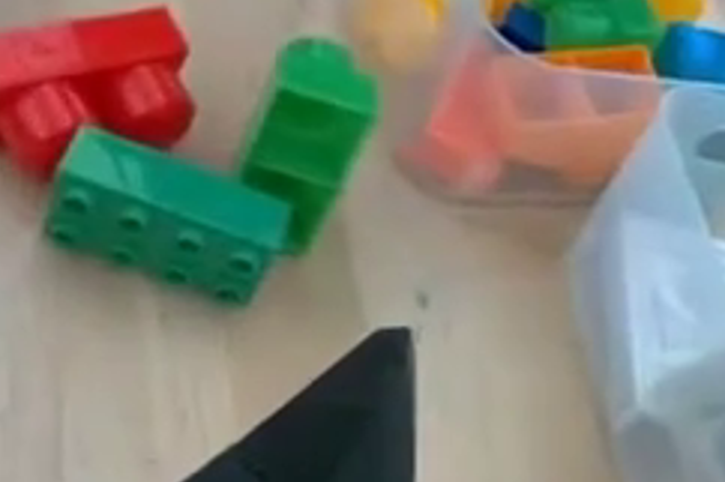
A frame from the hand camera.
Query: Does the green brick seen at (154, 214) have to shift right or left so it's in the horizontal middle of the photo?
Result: right
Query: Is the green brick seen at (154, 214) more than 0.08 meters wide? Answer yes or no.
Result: No
